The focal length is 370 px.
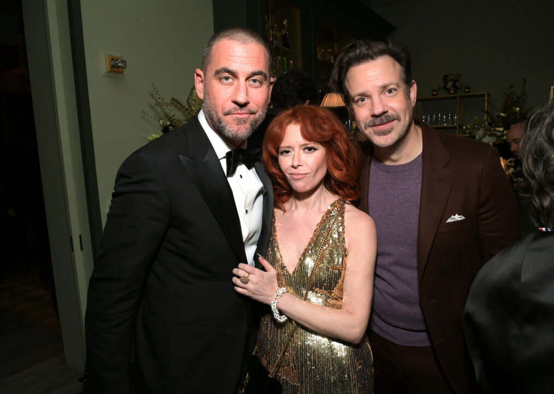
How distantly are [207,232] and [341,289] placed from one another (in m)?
0.54

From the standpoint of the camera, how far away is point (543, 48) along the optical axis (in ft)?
18.8

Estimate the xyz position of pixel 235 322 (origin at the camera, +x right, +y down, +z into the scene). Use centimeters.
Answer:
(-15, 45, 133)

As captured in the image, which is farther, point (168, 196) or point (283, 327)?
point (283, 327)

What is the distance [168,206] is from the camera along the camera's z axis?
1.14m

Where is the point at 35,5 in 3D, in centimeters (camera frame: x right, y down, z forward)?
(-150, -119, 231)

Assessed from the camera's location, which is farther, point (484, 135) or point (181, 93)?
point (484, 135)

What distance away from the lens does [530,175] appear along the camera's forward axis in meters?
0.96

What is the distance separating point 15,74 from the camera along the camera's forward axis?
483 centimetres

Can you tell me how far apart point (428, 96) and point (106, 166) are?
572cm

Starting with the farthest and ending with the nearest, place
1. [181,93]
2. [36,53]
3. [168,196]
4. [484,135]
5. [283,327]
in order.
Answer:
[484,135], [181,93], [36,53], [283,327], [168,196]

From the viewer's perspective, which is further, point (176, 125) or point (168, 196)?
point (176, 125)

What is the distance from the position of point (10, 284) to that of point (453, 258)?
516 cm

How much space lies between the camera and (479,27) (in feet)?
20.1

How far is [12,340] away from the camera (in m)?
3.38

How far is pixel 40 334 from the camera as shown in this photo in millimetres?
3467

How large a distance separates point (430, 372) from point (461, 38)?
20.8 feet

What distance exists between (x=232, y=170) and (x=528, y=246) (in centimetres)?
91

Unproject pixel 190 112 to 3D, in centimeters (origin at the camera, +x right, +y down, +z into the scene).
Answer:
(-61, -60, 265)

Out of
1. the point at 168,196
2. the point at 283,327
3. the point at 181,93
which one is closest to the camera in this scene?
the point at 168,196

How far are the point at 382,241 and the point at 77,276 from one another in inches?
82.3

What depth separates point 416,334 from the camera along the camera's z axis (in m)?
1.50

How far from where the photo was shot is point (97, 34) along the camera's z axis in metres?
2.35
